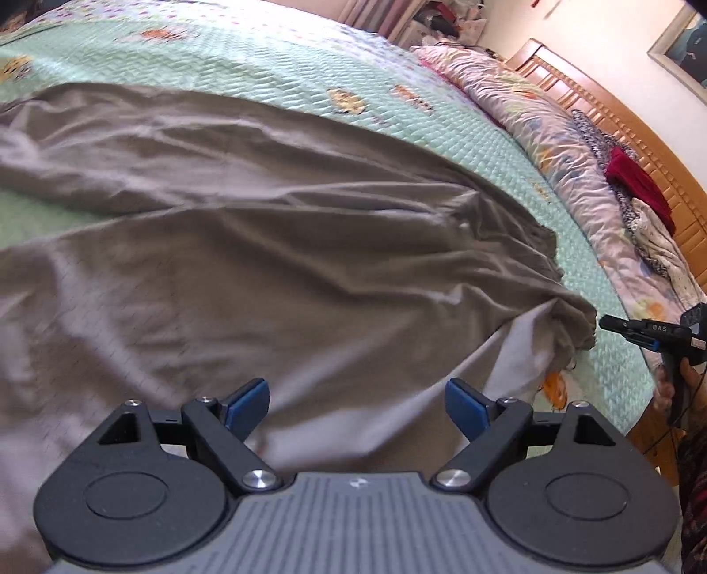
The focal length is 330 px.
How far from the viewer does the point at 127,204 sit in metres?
0.18

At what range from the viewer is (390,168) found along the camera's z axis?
1.098 ft

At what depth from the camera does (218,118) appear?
27.3cm

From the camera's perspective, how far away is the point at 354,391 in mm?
191

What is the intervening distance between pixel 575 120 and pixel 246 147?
1.13 metres

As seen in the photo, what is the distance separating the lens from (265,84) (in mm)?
378

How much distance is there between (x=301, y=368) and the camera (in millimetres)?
183

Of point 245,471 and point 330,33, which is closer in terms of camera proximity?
point 245,471

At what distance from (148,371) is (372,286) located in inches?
6.08

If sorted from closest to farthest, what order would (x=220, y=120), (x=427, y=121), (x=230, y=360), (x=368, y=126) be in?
(x=230, y=360) → (x=220, y=120) → (x=368, y=126) → (x=427, y=121)

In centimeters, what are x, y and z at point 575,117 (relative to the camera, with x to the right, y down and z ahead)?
(75.8, -65.3, 82.5)

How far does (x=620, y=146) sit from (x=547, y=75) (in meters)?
0.83

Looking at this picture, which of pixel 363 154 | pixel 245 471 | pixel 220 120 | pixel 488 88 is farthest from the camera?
pixel 488 88

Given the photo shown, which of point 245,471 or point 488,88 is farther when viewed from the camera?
point 488,88

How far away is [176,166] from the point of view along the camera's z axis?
21.8 cm

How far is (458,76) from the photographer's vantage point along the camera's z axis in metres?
1.14

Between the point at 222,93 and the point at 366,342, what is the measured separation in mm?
353

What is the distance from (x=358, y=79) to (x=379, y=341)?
613 mm

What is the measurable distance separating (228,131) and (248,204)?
122 millimetres

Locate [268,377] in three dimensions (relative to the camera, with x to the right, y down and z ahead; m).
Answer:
(-0.048, 0.039, 0.170)

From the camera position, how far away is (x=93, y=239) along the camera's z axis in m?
0.15

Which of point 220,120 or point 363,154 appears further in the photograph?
point 363,154

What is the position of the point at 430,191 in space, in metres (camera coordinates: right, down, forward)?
(0.080, -0.125, 0.345)
